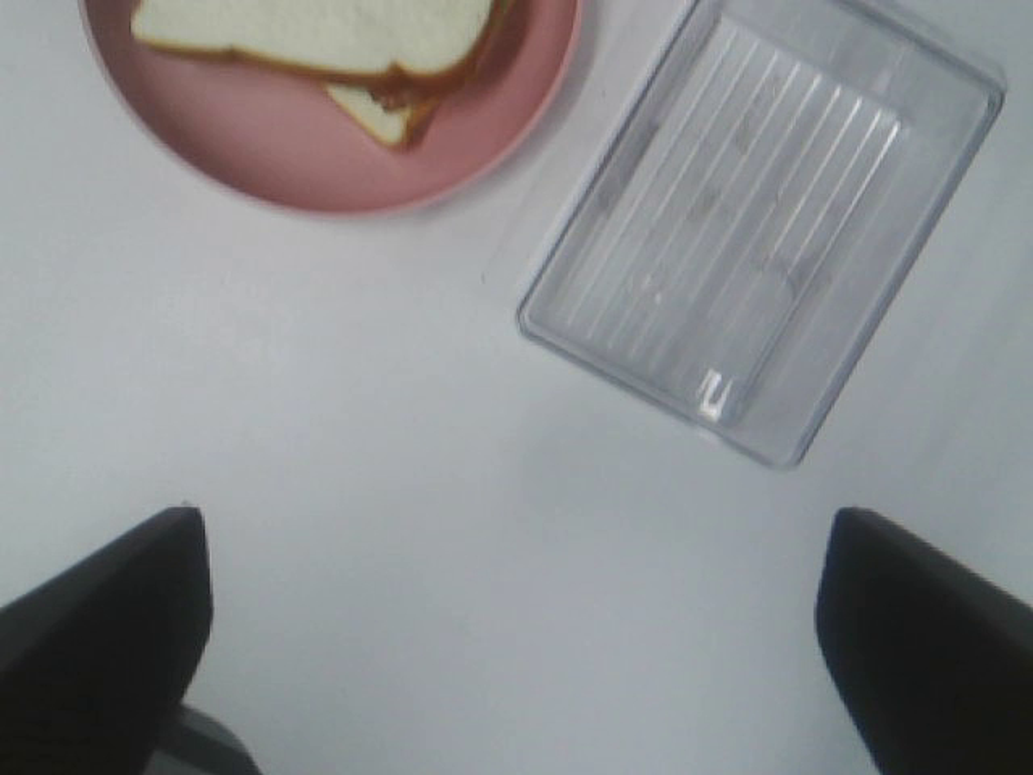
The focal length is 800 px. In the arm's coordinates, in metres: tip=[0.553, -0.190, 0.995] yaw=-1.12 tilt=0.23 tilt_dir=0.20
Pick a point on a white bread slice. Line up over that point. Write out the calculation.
White bread slice: at (349, 41)
Going straight down, the gripper lands at: (474, 347)
Offset right in the image ≈ -0.049 m
Offset up in the image ≈ 0.126 m
Image right, in the arm's axes = (cos(yaw), sin(yaw)) = (cos(-1.12), sin(-1.12)) = (0.436, -0.900)
Image up, in the arm's axes = (-sin(yaw), cos(yaw)) = (0.900, 0.436)
Move = offset right × image right + offset up × image up = -0.049 × (0.436, -0.900) + 0.126 × (0.900, 0.436) = (0.092, 0.099) m
Goal = tip + move = (0.553, -0.190) + (0.092, 0.099) = (0.645, -0.091) m
Length of the move = √(0.092² + 0.099²) = 0.135 m
Lined up to begin with (within 0.02 m)? 0.135 ≥ 0.02, so no
